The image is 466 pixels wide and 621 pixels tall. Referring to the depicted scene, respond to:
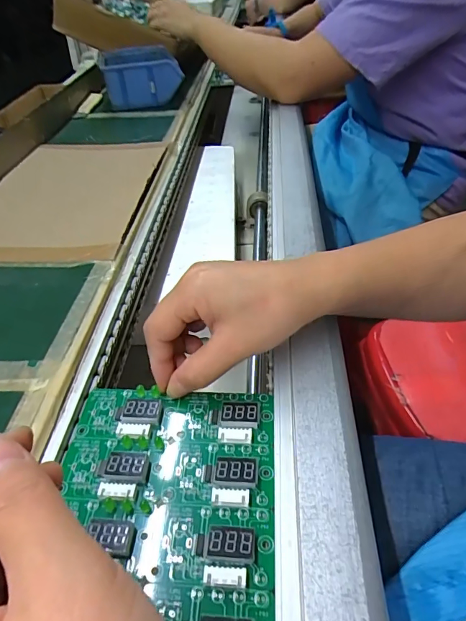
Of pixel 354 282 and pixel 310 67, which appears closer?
pixel 354 282

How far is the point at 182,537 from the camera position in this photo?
0.207 m

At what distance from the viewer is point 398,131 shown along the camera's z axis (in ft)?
2.670

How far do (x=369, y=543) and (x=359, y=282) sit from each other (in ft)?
0.478

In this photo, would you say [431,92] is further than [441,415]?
Yes

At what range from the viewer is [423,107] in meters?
0.714

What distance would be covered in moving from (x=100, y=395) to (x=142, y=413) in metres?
0.039

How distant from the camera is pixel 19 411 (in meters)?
0.247

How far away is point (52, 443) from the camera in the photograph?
24.3 cm

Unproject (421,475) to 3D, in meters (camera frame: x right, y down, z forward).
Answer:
(0.177, 0.155, 0.378)

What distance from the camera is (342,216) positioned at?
0.808 meters

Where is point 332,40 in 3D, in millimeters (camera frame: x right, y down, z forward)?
(154, -419, 623)

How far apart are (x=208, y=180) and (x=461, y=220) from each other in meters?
0.410

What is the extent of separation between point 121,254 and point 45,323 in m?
0.099

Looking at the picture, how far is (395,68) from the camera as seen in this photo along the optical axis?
2.056 feet

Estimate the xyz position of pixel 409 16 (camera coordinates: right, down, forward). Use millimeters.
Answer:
(256, -426, 581)

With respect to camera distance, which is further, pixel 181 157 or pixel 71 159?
pixel 181 157

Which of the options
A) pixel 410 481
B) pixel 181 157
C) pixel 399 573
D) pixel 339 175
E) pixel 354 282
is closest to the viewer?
pixel 354 282

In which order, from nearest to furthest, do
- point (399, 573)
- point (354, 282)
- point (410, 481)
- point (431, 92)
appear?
1. point (354, 282)
2. point (399, 573)
3. point (410, 481)
4. point (431, 92)

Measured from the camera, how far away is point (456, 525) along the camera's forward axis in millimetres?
326

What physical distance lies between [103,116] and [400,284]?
656mm

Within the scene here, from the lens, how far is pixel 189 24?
0.807m

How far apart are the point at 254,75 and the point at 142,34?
0.301 m
